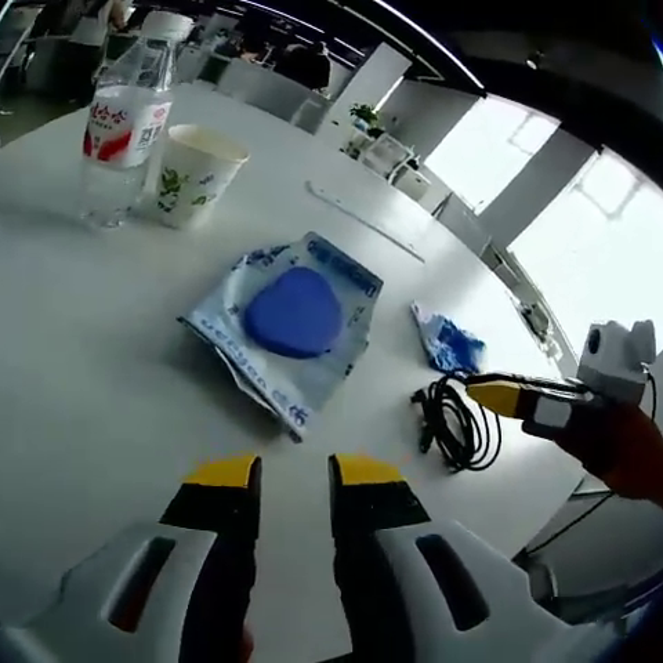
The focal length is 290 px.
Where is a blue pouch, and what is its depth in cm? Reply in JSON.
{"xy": [289, 314], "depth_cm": 22.8}
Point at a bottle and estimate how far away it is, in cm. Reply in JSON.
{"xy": [126, 127], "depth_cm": 12.7}
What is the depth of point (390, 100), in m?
4.465
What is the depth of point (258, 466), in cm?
10.8
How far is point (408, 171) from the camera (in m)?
2.908
